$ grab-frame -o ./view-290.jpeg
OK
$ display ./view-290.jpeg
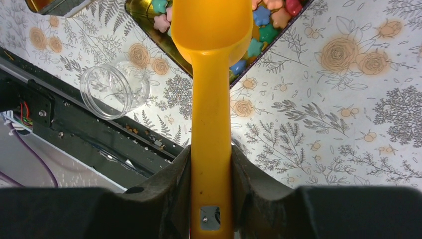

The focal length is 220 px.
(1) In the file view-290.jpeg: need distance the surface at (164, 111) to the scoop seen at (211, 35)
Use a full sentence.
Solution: Measured point to point, the surface at (164, 111) and the scoop seen at (211, 35) are 26.8 centimeters apart.
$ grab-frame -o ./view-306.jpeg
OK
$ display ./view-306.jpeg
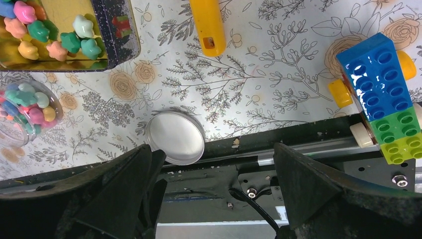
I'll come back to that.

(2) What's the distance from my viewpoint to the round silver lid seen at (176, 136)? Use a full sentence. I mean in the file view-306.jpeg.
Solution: Measured from the camera, the round silver lid seen at (176, 136) is 30.3 centimeters away.
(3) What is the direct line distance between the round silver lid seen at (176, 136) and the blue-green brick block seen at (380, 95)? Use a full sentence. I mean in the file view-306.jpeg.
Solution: The direct distance between the round silver lid seen at (176, 136) and the blue-green brick block seen at (380, 95) works out to 23.3 centimeters.
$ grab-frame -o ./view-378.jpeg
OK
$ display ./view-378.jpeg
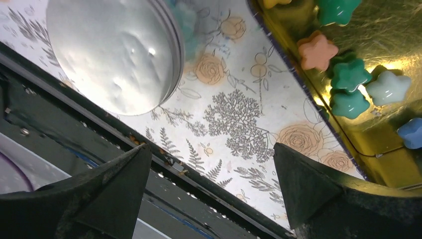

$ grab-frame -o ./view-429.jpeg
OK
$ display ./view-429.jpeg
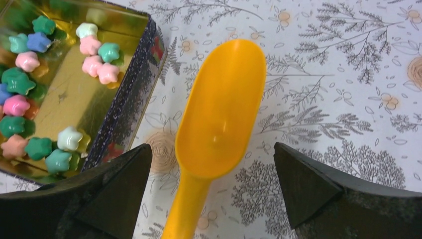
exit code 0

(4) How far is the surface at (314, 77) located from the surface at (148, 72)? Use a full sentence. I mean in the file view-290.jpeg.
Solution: As the crow flies, the surface at (314, 77) to the surface at (148, 72) is 25.2 centimeters.
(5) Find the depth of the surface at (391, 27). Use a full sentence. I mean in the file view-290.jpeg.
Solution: The picture puts the surface at (391, 27) at a depth of 24.5 centimeters.
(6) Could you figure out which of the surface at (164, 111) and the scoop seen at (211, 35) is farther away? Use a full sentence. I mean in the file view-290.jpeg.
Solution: Ranking the surface at (164, 111) and the scoop seen at (211, 35) by depth, the farther comes out as the surface at (164, 111).
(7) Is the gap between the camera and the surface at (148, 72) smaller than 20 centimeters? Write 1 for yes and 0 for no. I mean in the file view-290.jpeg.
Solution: 0
